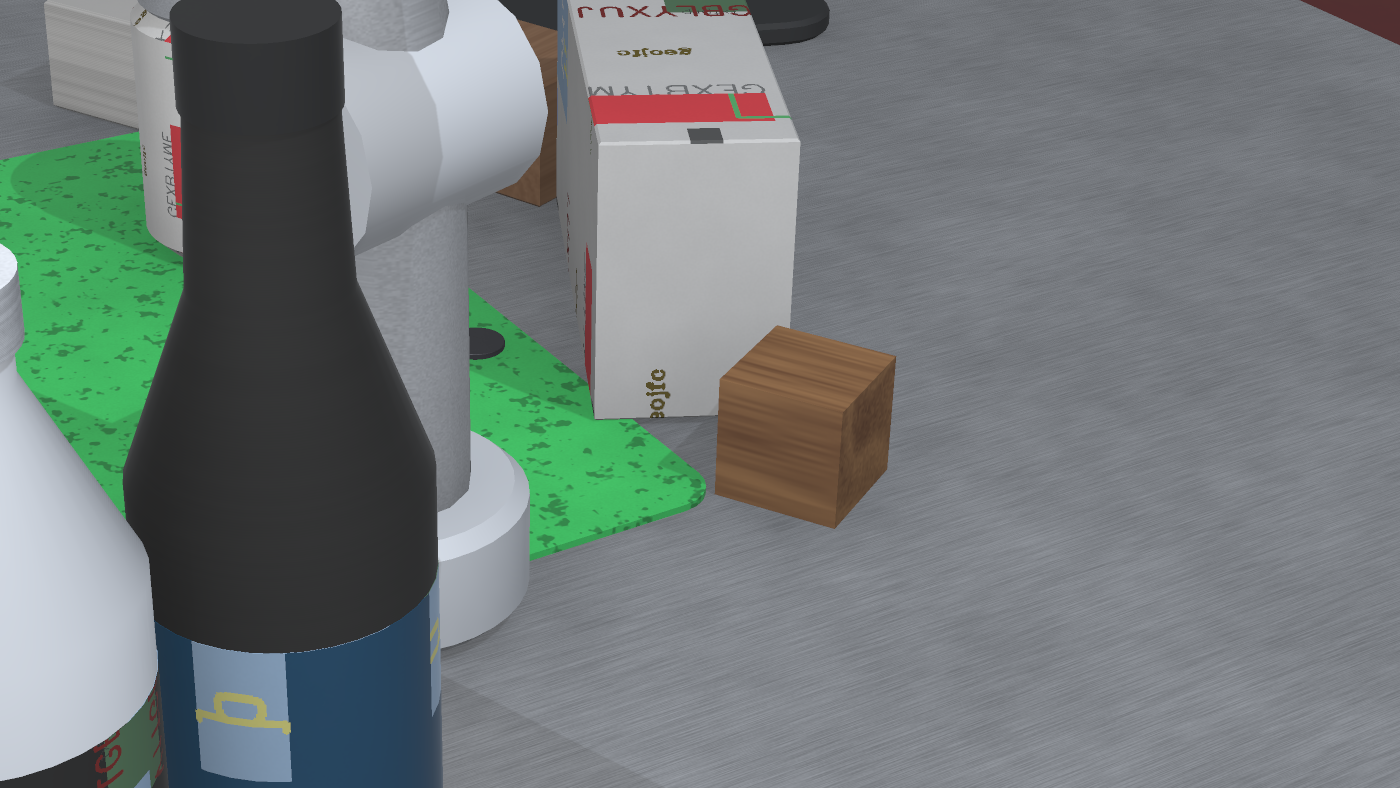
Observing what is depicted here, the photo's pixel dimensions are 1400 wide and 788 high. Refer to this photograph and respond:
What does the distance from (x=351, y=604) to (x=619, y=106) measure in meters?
0.315

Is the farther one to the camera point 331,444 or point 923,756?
point 923,756

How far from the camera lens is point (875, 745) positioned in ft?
2.136

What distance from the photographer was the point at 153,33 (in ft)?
2.732

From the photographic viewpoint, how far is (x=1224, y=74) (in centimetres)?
106.2

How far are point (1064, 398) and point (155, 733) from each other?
1.364 ft

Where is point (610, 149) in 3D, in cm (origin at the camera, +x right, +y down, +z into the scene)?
(-2.6, -7.1, 74.3)

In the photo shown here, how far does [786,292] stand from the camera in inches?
30.43

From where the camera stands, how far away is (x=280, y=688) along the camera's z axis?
483mm

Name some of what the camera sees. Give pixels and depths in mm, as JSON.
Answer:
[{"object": "box", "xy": [671, 197], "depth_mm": 753}]

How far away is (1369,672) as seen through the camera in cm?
68.7

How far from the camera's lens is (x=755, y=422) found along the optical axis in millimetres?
738

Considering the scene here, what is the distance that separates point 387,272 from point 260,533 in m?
0.173

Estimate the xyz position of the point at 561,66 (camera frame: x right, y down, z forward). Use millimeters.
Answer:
(-48, -113, 879)

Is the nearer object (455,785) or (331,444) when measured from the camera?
(331,444)

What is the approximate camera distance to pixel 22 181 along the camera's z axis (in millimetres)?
926

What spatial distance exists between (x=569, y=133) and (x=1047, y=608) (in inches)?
9.78

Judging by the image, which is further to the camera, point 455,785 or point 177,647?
point 455,785
